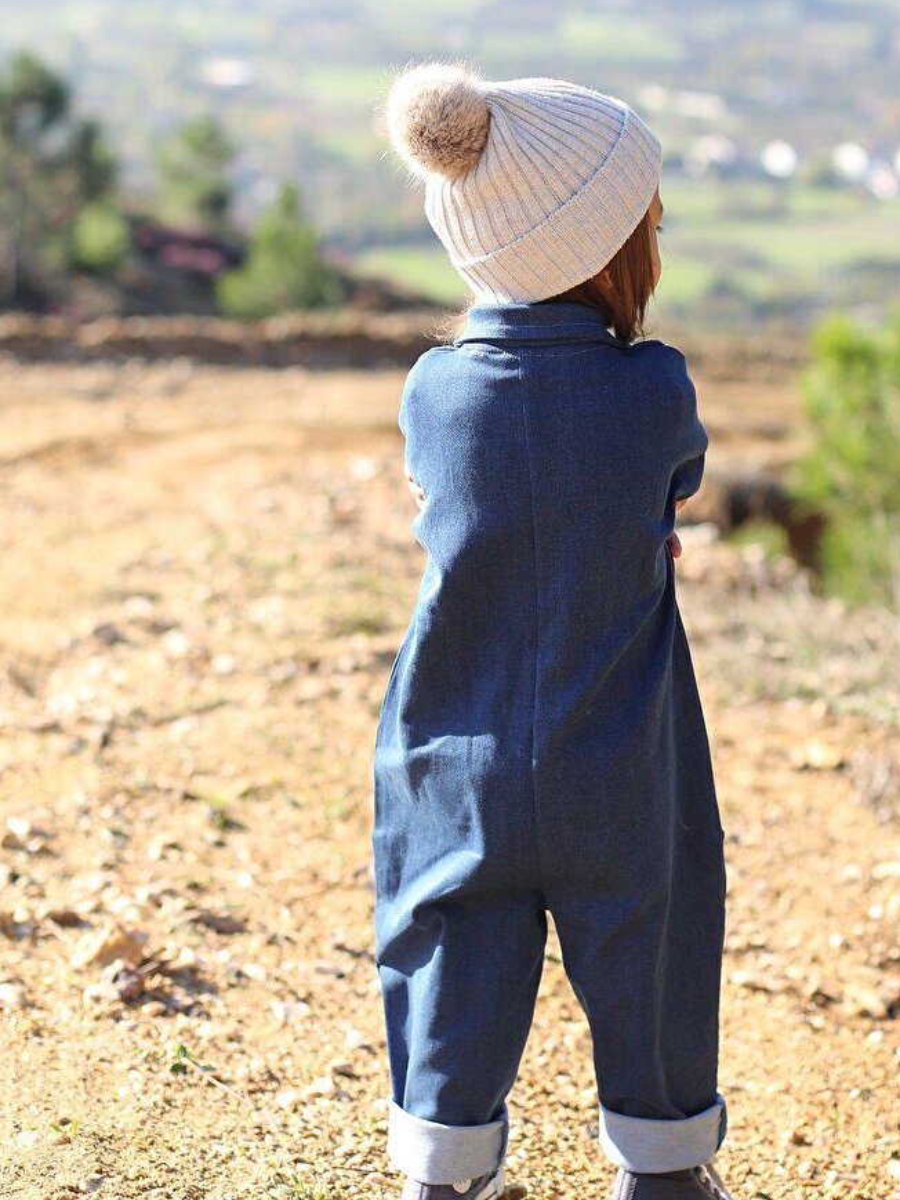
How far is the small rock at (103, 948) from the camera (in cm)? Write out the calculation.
Edges: (73, 951), (146, 944)
True size ≈ 12.2 cm
Size in pixels = √((146 − 73)² + (951 − 944)²) = 73 px
Focal length ≈ 1790 px
Depth = focal length × true size / size in pixels = 1790 × 12.2 / 73 = 299.2 cm
